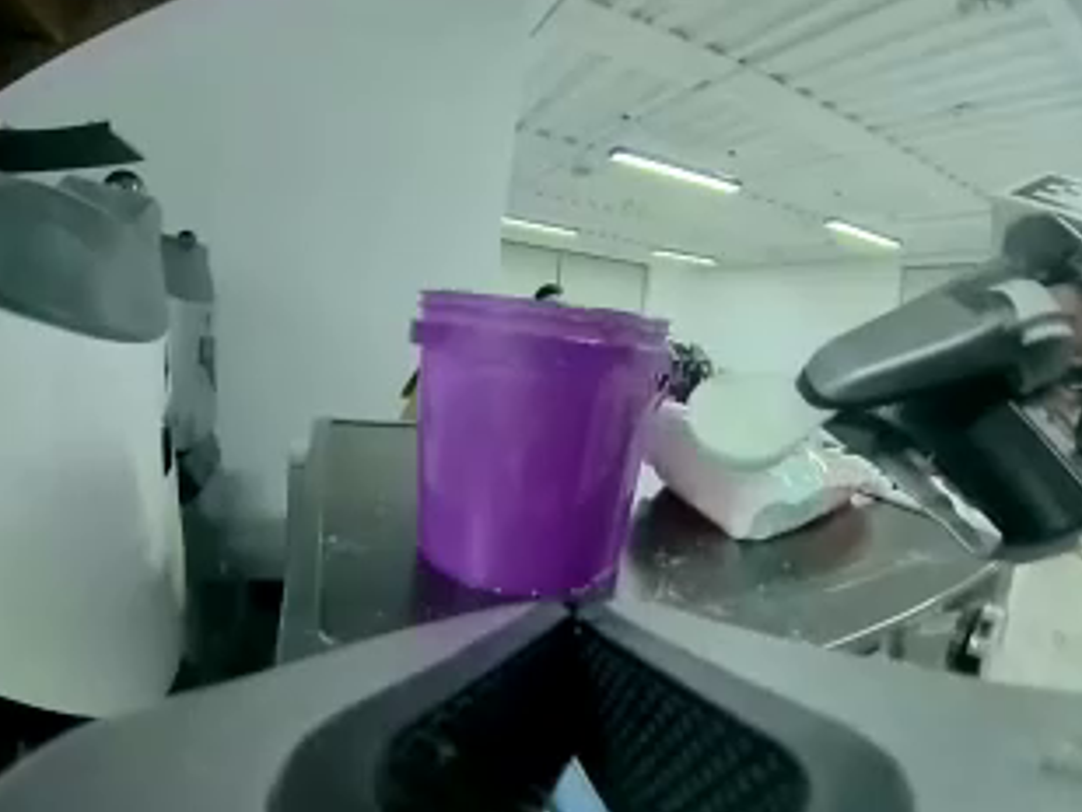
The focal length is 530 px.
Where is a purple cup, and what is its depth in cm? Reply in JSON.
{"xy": [537, 400], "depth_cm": 27.0}
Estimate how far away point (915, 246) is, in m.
4.90
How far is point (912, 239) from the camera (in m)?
4.83
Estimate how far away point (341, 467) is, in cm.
45.7
